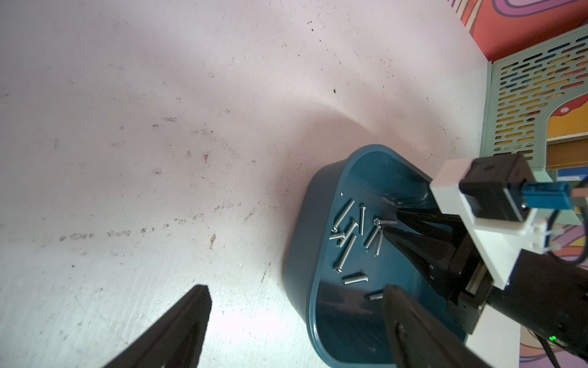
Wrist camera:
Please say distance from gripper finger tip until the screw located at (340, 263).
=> 14.4cm from the fingertips.
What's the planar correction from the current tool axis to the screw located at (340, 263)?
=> Move the gripper 5.0cm to the right and 9.0cm down.
